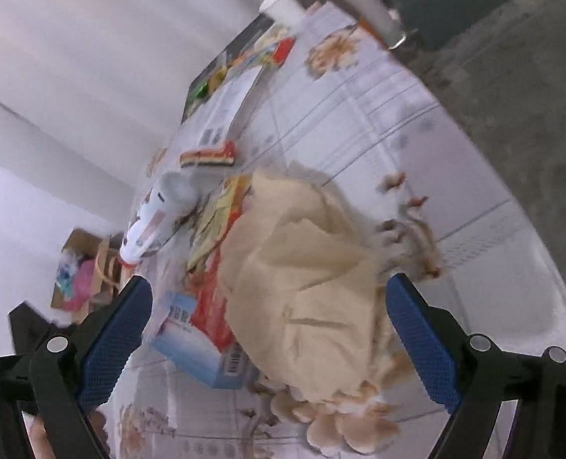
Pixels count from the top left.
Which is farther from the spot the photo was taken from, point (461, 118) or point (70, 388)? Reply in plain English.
Point (461, 118) sits farther back.
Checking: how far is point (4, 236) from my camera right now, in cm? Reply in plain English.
That's 119.4 centimeters.
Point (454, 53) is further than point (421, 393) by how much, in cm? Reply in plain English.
Approximately 57.2 centimeters.
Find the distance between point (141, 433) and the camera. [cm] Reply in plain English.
Somewhere near 32.3 centimeters.
